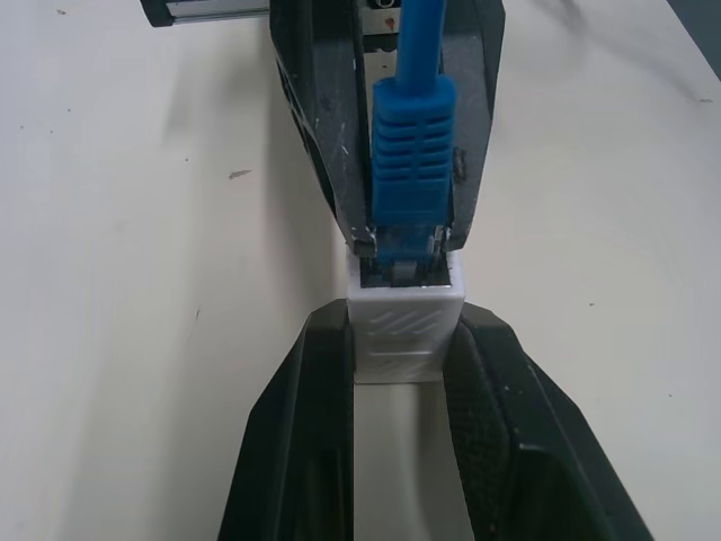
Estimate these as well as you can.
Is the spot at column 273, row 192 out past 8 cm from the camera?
Yes.
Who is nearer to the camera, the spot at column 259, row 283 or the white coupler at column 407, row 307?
The white coupler at column 407, row 307.
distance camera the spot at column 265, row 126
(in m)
0.141 m.
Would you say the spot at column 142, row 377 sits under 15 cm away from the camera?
Yes.
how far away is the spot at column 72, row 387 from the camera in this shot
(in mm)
101 mm.
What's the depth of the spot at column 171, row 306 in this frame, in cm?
11.0 cm.
